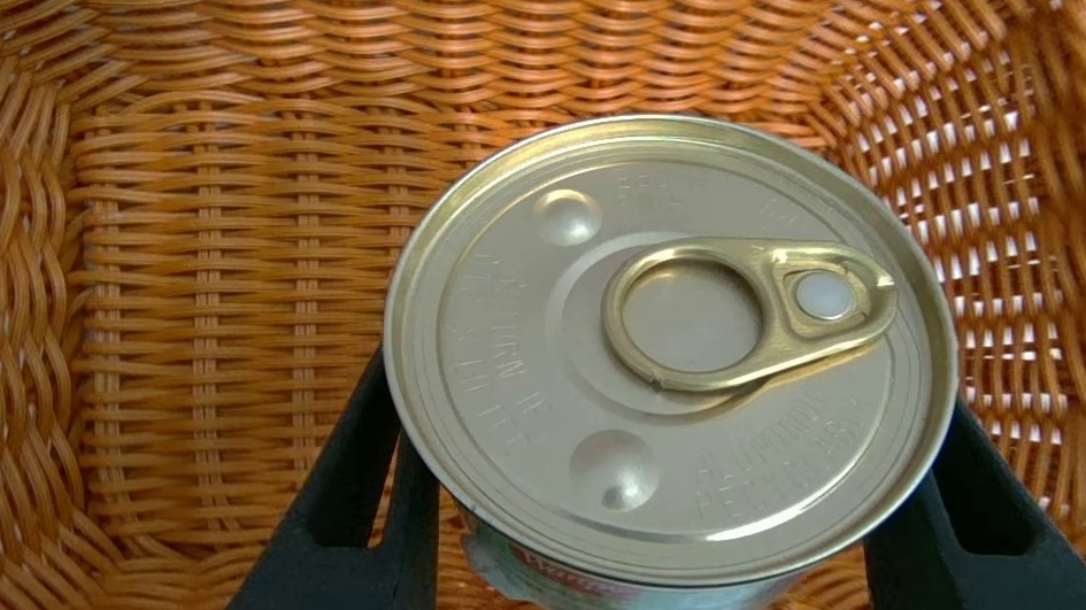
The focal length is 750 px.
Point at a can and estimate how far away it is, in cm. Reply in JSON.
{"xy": [672, 336], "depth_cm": 9.4}
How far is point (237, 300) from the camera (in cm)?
19.6
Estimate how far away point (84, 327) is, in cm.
18.3
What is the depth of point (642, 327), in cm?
9.4
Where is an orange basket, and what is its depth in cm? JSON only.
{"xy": [161, 117], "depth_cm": 19.3}
